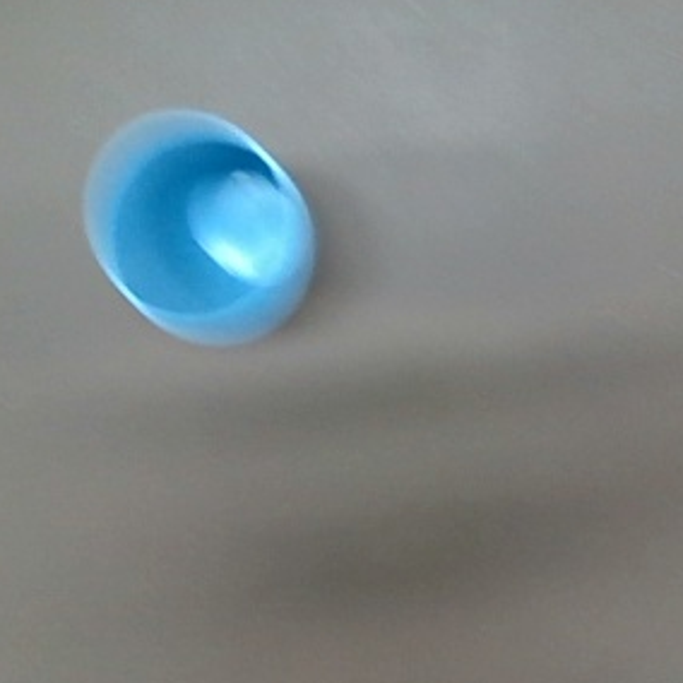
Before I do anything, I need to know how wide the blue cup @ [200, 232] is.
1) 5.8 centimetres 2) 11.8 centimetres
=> 2
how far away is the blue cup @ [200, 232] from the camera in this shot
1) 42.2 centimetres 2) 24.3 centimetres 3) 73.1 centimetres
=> 1
